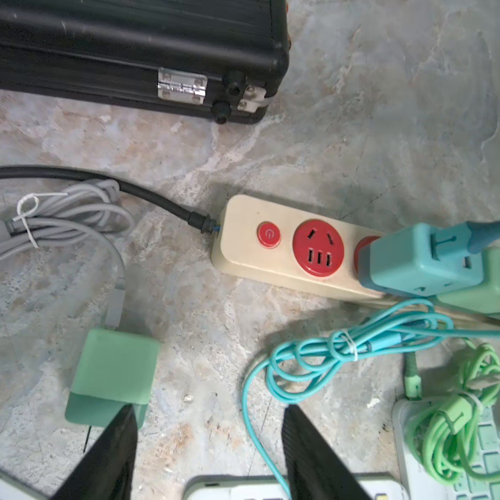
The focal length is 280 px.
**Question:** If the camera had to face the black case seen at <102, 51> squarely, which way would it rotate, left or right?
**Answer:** left

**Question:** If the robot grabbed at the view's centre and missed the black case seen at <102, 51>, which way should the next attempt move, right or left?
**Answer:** left

